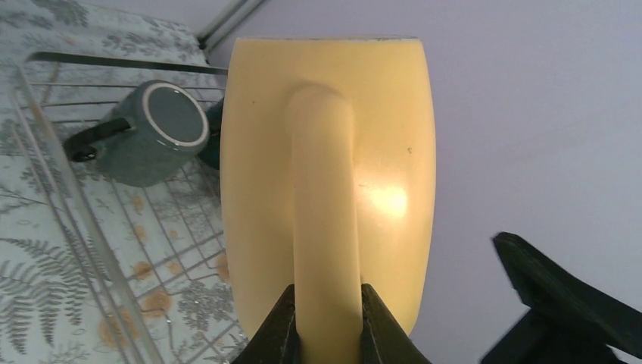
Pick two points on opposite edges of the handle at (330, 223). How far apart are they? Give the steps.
Physical size ≈ 1.4 cm
Endpoints: (293, 225), (357, 223)
Size in the image = sqrt((357 - 293)^2 + (225 - 223)^2) = 64 px
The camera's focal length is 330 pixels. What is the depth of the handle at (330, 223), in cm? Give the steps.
Distance from the camera = focal length * physical size / size in the image = 330 * 1.4 / 64 = 7.2 cm
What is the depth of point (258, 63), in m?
0.09
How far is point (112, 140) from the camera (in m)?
0.31
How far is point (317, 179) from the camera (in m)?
0.07
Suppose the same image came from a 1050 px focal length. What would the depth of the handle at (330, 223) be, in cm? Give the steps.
Distance from the camera = focal length * physical size / size in the image = 1050 * 1.4 / 64 = 23.0 cm
